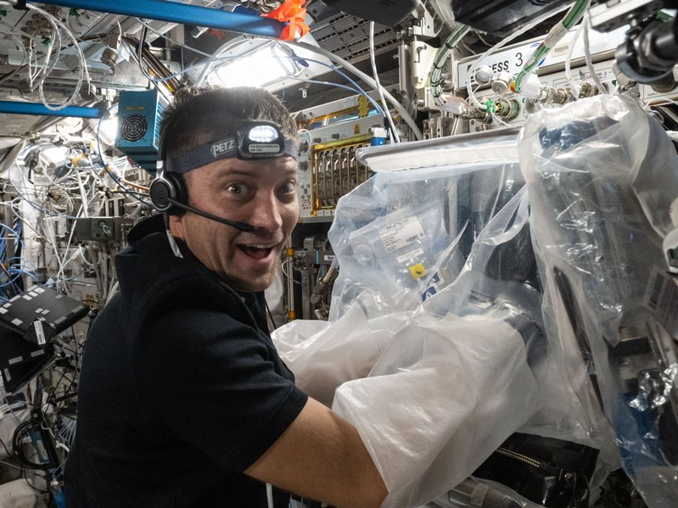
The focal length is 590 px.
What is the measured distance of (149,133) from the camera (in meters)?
1.91

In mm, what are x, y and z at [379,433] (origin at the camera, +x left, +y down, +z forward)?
(-70, 313, 1018)

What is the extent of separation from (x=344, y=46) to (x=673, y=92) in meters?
1.23

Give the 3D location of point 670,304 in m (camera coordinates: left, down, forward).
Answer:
(-0.51, 0.08, 0.92)

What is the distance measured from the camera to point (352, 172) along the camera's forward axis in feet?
7.81

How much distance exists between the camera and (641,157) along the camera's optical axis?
41.0 inches

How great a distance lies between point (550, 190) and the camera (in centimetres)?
106

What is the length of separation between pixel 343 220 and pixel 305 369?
0.48 meters

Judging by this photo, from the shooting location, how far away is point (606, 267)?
1036 millimetres

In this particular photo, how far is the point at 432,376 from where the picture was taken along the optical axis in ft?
3.58

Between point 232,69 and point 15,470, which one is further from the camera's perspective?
point 15,470

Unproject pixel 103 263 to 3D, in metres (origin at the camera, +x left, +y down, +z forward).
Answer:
(2.03, 0.08, 4.95)

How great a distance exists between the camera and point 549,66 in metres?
1.81

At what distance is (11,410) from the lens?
4.98 meters

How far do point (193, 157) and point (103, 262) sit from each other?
13.2 feet

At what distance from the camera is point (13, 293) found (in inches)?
224

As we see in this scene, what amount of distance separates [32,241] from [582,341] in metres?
5.89

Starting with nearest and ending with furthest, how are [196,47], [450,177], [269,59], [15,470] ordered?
[450,177], [269,59], [196,47], [15,470]

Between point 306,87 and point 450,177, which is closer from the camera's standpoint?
point 450,177

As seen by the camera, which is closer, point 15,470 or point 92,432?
point 92,432

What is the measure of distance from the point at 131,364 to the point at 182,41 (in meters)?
2.14

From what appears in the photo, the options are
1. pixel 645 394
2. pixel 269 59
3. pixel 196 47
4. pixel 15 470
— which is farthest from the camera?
pixel 15 470

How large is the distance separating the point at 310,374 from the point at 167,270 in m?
0.50
